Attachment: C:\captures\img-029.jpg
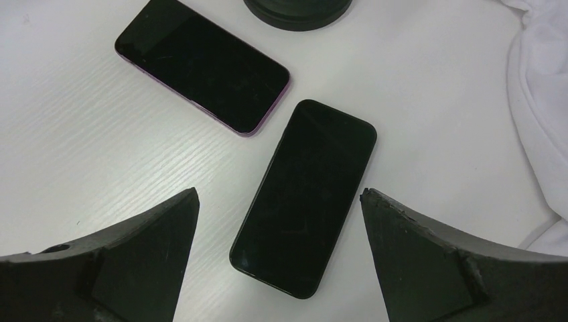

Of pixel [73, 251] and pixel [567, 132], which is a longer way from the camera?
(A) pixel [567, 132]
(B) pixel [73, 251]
(A) pixel [567, 132]
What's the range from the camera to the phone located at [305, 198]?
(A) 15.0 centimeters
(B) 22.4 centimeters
(B) 22.4 centimeters
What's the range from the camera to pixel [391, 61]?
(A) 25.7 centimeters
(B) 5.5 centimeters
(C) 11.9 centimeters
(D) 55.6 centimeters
(A) 25.7 centimeters
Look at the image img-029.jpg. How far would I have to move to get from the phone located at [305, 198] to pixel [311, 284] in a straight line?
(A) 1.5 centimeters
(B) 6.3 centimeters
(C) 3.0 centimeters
(B) 6.3 centimeters
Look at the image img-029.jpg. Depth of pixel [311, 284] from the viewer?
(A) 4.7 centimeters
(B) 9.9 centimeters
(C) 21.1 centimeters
(C) 21.1 centimeters
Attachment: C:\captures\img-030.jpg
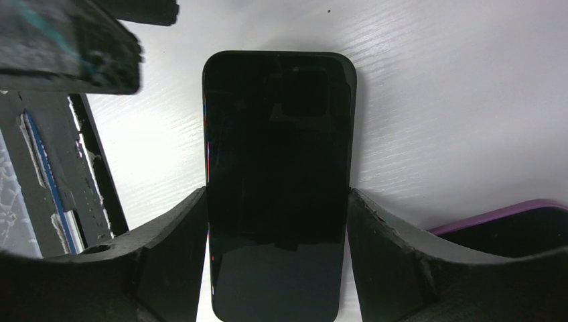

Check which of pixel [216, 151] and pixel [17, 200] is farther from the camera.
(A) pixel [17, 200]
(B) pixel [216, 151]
(A) pixel [17, 200]
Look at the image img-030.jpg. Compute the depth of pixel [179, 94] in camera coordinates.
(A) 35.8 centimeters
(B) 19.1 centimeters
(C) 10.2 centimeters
(B) 19.1 centimeters
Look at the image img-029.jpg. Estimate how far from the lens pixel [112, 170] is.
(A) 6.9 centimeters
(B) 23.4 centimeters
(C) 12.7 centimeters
(B) 23.4 centimeters
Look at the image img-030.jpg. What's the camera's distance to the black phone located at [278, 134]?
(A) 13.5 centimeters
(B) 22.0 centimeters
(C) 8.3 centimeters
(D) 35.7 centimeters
(A) 13.5 centimeters
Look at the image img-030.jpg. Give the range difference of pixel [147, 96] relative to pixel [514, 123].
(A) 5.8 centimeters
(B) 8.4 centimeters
(B) 8.4 centimeters
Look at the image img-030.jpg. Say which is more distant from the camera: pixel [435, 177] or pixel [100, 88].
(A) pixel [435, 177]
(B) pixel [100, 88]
(A) pixel [435, 177]
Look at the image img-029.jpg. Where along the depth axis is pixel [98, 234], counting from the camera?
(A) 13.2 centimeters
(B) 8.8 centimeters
(B) 8.8 centimeters
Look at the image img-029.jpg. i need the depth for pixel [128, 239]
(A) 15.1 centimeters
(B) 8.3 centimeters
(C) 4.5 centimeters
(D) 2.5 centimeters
(B) 8.3 centimeters
